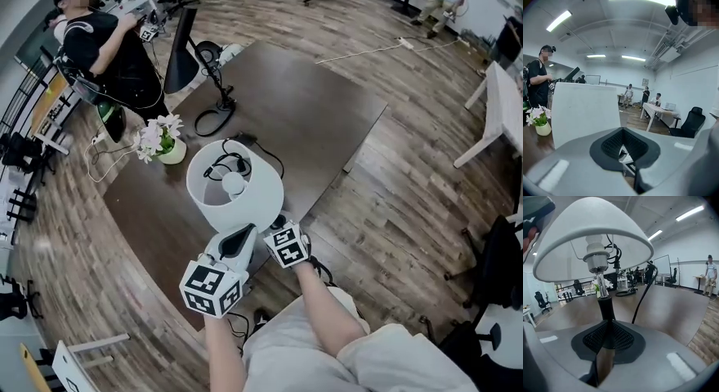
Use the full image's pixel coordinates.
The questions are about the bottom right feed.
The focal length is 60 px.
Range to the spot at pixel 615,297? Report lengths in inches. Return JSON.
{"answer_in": 19.8}
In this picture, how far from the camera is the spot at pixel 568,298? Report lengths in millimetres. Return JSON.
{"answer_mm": 2798}
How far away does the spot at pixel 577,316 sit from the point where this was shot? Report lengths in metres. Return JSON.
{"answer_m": 0.250}
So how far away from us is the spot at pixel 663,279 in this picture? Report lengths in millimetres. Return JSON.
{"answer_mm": 2961}
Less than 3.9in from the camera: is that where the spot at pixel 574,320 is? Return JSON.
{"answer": false}
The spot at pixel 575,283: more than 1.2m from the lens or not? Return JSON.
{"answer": true}
